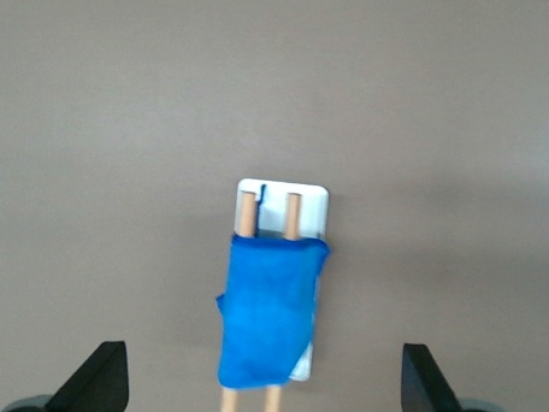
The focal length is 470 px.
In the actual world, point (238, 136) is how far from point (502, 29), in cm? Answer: 33 centimeters
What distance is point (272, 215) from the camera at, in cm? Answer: 56 centimeters
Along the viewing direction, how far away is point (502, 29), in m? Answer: 0.52 meters
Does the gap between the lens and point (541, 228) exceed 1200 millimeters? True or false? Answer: false
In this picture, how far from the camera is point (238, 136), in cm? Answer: 57 centimeters
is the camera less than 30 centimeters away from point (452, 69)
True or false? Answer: false
